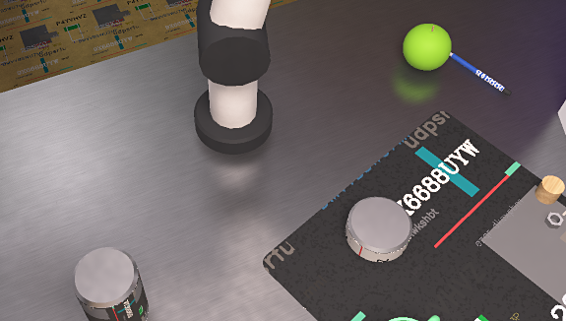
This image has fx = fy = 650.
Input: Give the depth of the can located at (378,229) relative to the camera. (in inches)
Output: approximately 33.7 in
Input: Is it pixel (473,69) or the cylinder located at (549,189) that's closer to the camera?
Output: the cylinder located at (549,189)
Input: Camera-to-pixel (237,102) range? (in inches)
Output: approximately 35.2 in
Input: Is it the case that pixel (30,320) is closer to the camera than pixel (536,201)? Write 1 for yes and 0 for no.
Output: 1
